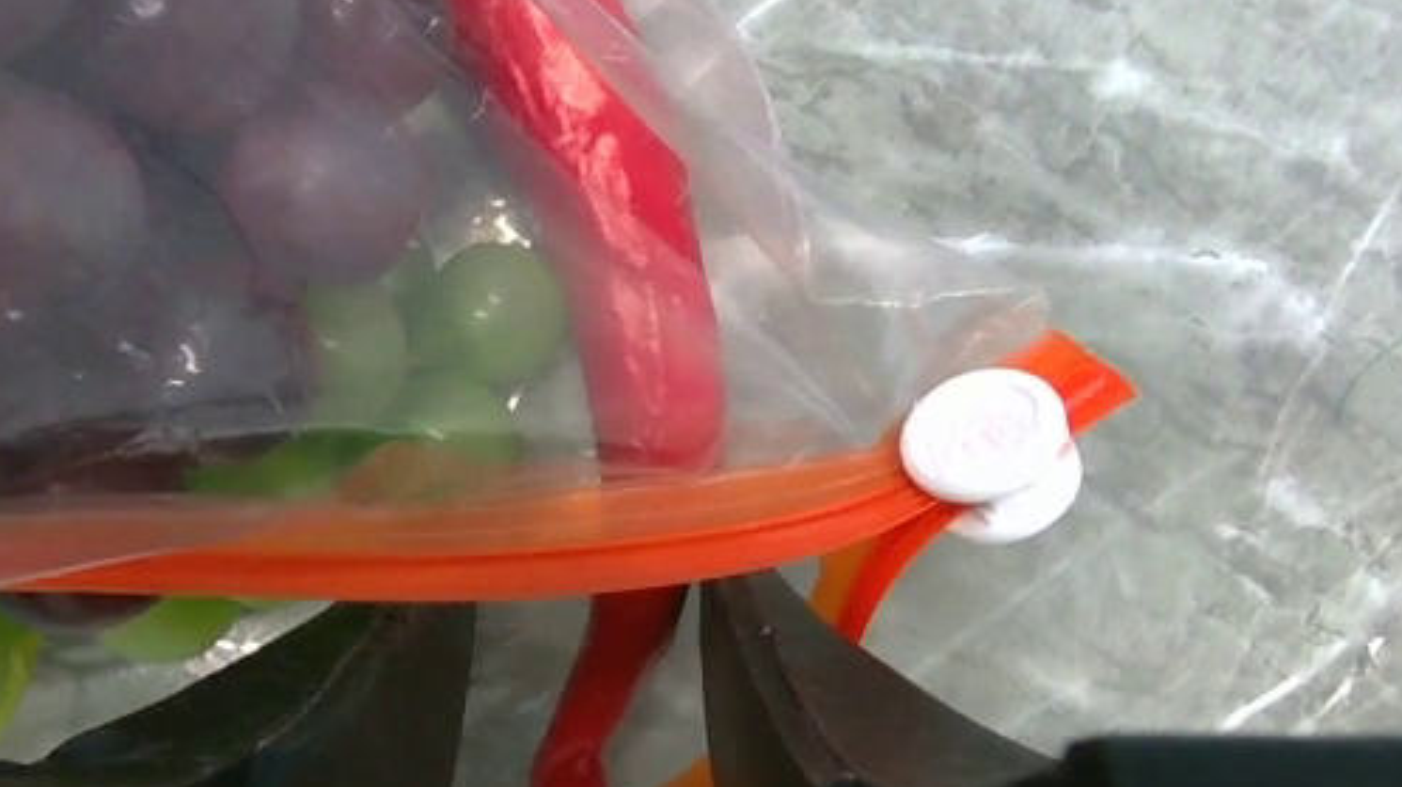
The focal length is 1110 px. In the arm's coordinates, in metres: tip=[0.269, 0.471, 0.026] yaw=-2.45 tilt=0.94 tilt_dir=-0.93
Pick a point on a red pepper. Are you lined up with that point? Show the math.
Red pepper: at (622, 238)
Where the gripper would land if lowered vertically: (583, 551)
Gap right in the picture: about 0.004 m
Gap up in the picture: about 0.036 m
Picture right, in the arm's axes = (cos(yaw), sin(yaw)) = (cos(-2.45), sin(-2.45)) = (-0.770, -0.638)
Picture up, in the arm's axes = (-sin(yaw), cos(yaw)) = (0.638, -0.770)
Move = gap right * picture right + gap up * picture up = 0.004 * (-0.770, -0.638) + 0.036 * (0.638, -0.770) = (0.020, -0.030) m
Goal = tip + move = (0.269, 0.471) + (0.020, -0.030) = (0.289, 0.441) m
Length of the move = sqrt(0.020^2 + (-0.030)^2) = 0.036 m
Lined up (within 0.02 m)? 0.036 >= 0.02, so no
